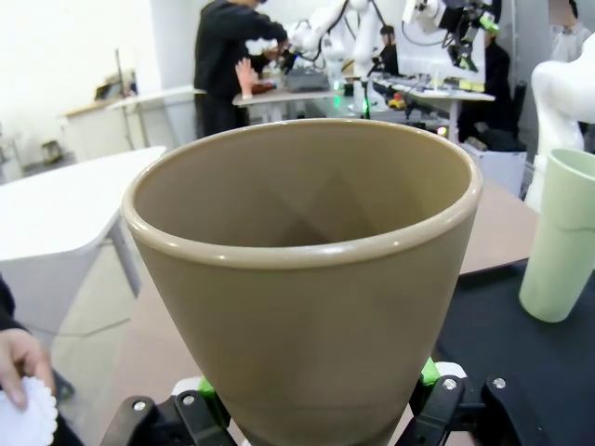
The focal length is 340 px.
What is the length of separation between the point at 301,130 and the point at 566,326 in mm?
336

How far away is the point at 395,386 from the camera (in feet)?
0.250

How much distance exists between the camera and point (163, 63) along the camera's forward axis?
3.016 m

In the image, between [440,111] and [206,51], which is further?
[440,111]

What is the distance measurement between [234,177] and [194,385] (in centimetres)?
6.9

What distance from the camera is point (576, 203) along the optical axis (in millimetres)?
205

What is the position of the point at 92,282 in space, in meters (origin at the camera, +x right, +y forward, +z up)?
(-1.266, 1.833, -0.343)

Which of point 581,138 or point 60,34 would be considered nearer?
point 581,138

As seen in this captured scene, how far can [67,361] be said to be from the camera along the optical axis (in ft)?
4.178

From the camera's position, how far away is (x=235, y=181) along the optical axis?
111mm

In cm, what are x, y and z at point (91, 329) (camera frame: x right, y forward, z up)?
(-105.3, 147.6, -52.3)

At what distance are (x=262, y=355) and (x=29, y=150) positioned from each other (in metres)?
6.201

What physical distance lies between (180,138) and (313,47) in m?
2.085

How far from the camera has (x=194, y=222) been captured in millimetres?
101

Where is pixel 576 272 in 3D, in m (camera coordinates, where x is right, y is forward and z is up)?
(0.251, 0.228, -0.040)

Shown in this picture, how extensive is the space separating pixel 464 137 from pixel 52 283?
316.4 centimetres

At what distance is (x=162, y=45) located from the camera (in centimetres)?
297.3

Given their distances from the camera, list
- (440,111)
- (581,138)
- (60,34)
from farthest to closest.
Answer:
(60,34) > (440,111) > (581,138)

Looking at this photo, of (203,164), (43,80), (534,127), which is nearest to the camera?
(203,164)

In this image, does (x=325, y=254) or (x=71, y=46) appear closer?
(x=325, y=254)

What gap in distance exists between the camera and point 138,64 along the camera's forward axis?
2946 mm

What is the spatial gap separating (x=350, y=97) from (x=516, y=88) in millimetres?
1375

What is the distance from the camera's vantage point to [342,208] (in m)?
0.121
